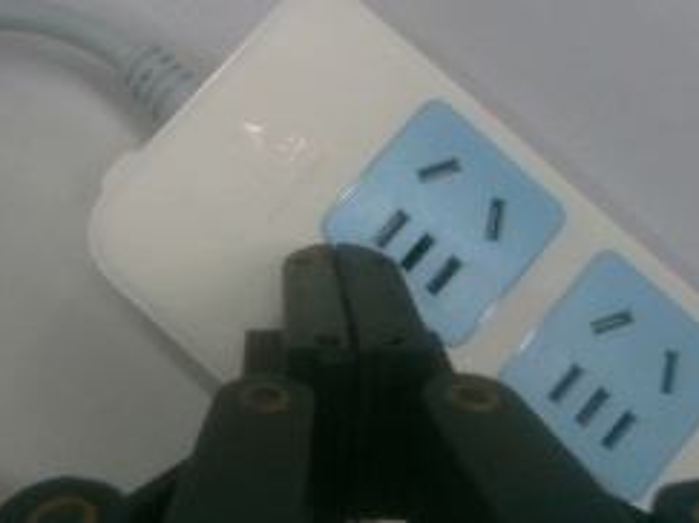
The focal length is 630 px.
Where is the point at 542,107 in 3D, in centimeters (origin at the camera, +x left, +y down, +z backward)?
(-4.5, -3.6, -15.2)

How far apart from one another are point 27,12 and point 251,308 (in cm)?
8.0

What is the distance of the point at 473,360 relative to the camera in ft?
0.374

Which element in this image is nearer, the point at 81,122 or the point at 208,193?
the point at 208,193

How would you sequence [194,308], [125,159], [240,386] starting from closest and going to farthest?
[240,386]
[194,308]
[125,159]

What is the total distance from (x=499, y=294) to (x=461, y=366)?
1.4 centimetres

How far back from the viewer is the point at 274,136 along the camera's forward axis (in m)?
0.112

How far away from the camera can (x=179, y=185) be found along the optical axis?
109 millimetres

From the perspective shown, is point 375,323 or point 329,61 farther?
point 329,61

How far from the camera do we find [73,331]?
134 mm

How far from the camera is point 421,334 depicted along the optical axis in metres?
0.079

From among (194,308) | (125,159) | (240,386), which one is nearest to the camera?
(240,386)

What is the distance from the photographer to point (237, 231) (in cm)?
10.9

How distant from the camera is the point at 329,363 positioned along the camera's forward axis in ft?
0.247

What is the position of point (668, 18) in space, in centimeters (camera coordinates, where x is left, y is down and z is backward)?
(-7.6, -5.8, -15.7)

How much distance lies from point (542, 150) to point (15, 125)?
12.2cm

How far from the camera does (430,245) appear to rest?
11.4cm

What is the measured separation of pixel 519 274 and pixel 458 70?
58 mm

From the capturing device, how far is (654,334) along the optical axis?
0.119 m

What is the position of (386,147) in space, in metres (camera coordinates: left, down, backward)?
(-0.006, -0.021, -0.115)

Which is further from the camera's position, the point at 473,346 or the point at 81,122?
the point at 81,122

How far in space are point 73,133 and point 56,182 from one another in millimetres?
12

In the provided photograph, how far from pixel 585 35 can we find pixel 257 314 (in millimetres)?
106
